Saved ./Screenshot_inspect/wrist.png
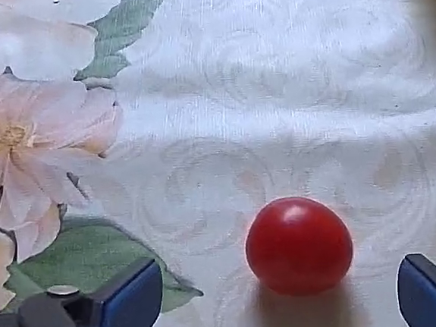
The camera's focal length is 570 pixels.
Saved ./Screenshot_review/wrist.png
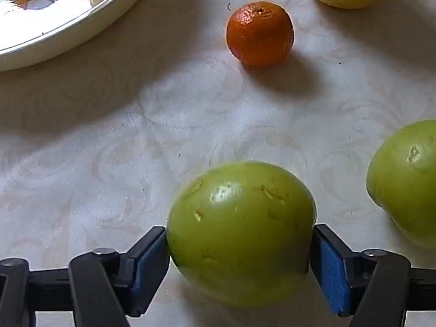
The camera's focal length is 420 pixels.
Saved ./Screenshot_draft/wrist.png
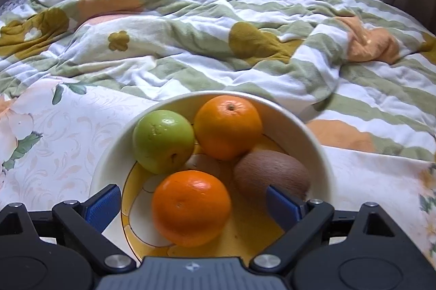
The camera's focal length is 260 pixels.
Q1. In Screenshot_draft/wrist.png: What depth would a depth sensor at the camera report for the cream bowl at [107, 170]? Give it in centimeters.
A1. It's roughly 20.5cm from the lens.

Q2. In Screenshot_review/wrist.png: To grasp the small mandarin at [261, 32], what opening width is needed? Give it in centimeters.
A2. 3.5cm or so.

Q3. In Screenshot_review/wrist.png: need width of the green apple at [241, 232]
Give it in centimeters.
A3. Best guess: 4.7cm.

